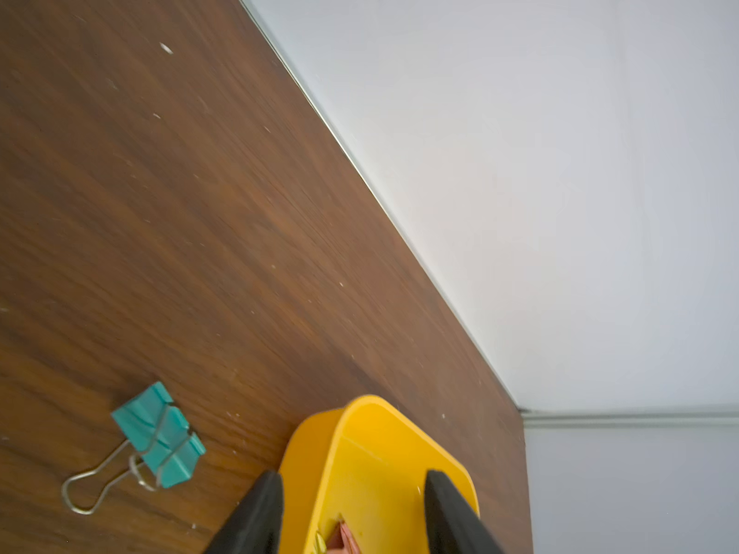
Q: What is the distance between the camera and the teal clip at pixel column 158, row 434? Report lengths in metres. Number only.
A: 0.167
Q: What is the distance between the camera and the point at column 158, row 529? Report lengths in metres. Number only.
A: 0.161
Q: What is the distance between the camera and the point at column 445, row 28? Report lengths in metres. Number only.
A: 0.344
